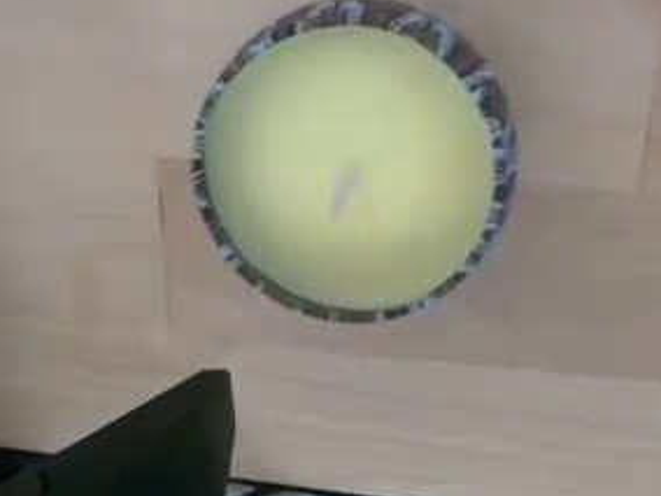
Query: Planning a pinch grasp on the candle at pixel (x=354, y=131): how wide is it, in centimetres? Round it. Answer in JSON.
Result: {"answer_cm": 6}
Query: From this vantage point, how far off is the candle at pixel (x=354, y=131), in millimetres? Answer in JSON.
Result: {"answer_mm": 138}
